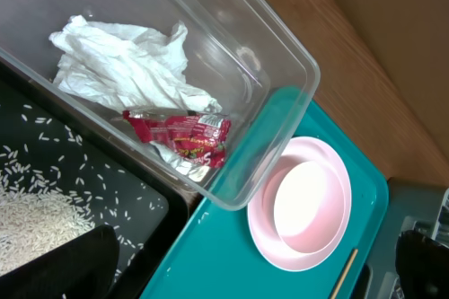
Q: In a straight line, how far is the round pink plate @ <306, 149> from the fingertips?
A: 33.8 cm.
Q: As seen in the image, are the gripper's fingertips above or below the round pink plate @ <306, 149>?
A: Below.
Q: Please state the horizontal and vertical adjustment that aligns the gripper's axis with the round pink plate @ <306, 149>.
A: Right: 6.8 cm, down: 12.9 cm.
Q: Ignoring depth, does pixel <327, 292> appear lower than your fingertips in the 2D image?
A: Yes.
